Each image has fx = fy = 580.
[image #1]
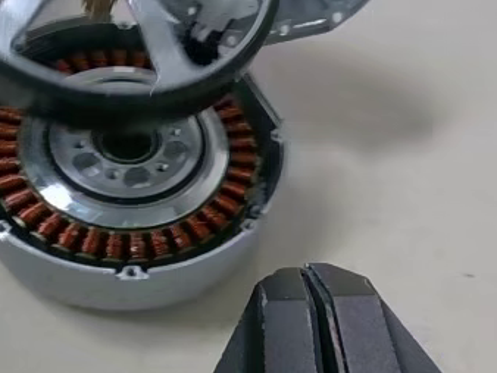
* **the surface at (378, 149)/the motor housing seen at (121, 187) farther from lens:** the surface at (378, 149)
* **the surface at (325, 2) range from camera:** 17.6 centimetres
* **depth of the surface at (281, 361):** 6.8 centimetres
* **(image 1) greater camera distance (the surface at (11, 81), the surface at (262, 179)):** the surface at (262, 179)
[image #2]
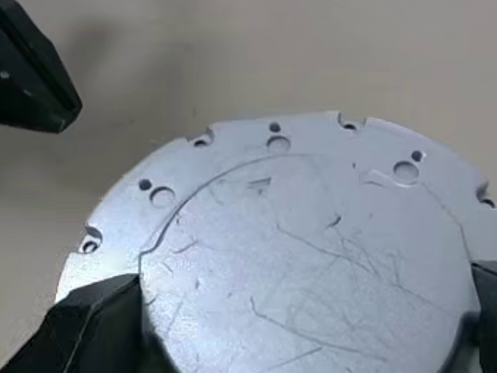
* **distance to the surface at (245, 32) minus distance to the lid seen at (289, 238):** 10.8 centimetres
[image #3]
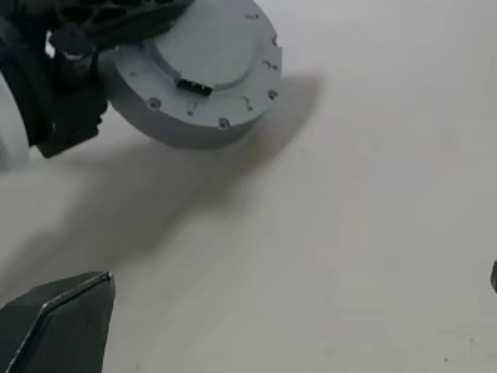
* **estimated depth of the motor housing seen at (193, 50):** 26.7 centimetres
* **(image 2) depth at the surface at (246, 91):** 19.2 centimetres
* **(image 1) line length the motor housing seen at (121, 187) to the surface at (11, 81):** 5.4 centimetres
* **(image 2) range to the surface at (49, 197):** 16.9 centimetres
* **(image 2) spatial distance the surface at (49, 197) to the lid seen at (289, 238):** 9.4 centimetres
